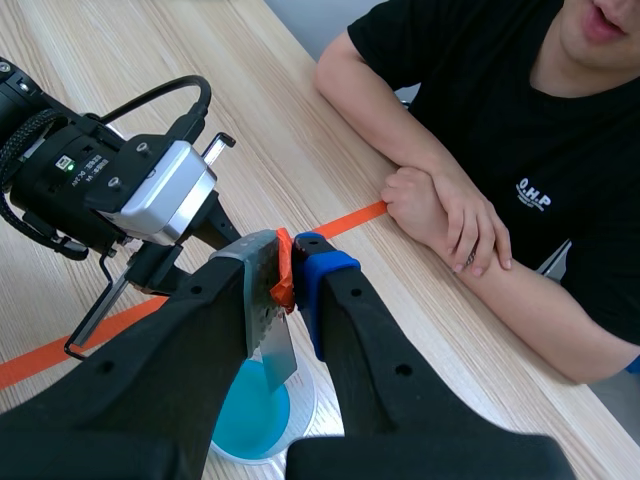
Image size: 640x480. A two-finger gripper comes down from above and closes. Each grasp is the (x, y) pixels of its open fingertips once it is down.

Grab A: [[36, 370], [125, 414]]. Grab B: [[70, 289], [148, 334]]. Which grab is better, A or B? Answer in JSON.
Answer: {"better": "B", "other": "misses"}

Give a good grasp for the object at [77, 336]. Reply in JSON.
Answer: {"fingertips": [[79, 309], [123, 335]]}

